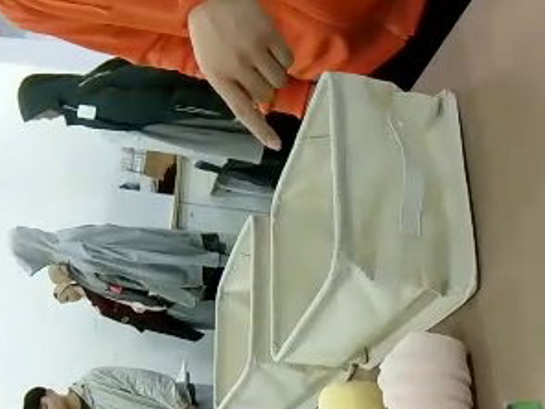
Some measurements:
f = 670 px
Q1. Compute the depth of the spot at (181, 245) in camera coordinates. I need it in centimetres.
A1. 281.1 cm, roughly.

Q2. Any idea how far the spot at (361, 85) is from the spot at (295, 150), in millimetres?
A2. approx 163 mm

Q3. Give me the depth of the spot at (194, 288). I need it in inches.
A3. Maybe 110.2 in.

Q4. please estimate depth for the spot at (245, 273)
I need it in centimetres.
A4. Roughly 103.3 cm from the viewpoint.

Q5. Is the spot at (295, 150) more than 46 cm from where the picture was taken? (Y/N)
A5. Y

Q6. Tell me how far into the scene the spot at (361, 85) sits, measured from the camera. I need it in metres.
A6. Depth: 0.613 m.

